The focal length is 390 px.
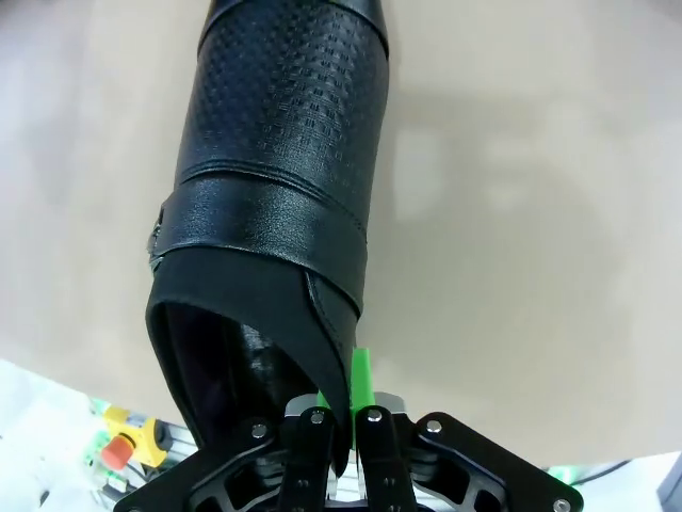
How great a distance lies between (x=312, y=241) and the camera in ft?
0.335

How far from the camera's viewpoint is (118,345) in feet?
0.845

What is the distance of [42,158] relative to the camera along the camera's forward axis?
21.7 centimetres

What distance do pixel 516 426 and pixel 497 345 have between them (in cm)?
7.0

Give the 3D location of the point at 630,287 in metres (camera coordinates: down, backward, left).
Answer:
(0.014, -0.186, -0.174)

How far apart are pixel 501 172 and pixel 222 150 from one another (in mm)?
139

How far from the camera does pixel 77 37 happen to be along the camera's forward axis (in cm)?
18.4

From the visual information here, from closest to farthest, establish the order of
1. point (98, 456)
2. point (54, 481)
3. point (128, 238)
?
1. point (128, 238)
2. point (54, 481)
3. point (98, 456)

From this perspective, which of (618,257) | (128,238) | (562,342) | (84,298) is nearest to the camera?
(618,257)

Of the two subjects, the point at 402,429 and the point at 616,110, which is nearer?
the point at 402,429

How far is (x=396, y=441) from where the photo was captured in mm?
90

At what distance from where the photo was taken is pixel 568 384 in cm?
21.2

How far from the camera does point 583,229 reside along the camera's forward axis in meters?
0.181

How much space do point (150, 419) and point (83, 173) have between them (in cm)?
35.2

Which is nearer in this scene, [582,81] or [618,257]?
[582,81]

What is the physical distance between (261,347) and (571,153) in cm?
17.6

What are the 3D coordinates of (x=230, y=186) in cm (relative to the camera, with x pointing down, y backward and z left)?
(-2.1, -10.0, 3.0)

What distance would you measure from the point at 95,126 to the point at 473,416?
0.311 metres

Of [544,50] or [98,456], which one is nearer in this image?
[544,50]

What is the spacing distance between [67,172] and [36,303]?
0.134m

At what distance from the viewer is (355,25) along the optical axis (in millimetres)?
116

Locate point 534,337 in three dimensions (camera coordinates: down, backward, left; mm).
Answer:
(43, -206, -114)

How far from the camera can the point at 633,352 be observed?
0.198 m
